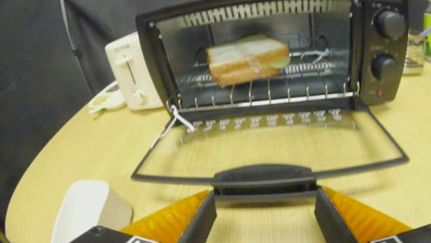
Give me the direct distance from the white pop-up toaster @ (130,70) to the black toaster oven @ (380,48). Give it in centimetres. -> Close to 38.5 cm.
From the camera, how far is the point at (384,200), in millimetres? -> Looks like 144 mm.
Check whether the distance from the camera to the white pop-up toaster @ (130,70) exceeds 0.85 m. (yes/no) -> No.
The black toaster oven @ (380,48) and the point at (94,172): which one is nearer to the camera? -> The black toaster oven @ (380,48), it seems.
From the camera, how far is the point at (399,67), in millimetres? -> That's 191 mm.
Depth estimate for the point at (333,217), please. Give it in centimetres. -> It's roughly 9.5 cm from the lens.
